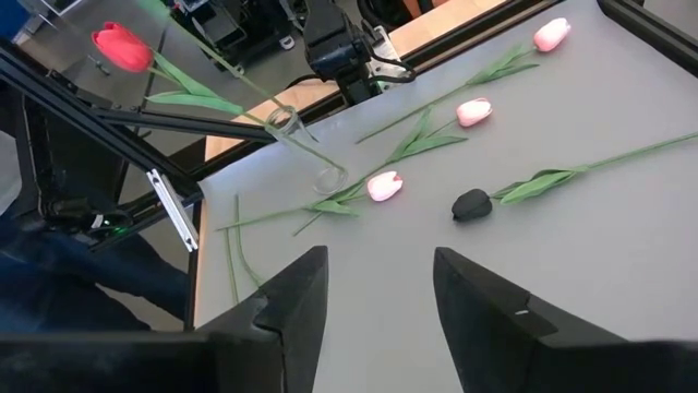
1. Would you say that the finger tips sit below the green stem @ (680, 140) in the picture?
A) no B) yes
B
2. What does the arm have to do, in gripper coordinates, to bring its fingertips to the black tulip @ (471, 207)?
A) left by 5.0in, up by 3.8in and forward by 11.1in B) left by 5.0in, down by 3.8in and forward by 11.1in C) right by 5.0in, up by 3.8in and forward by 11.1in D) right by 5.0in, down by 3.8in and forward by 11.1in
D
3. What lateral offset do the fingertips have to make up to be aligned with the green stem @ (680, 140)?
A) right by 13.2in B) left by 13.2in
A
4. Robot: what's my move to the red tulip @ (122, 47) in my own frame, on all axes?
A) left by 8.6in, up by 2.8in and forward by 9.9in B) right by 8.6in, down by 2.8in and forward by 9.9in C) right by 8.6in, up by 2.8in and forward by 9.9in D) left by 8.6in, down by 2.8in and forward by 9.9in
A
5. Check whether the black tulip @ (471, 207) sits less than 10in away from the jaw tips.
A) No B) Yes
A
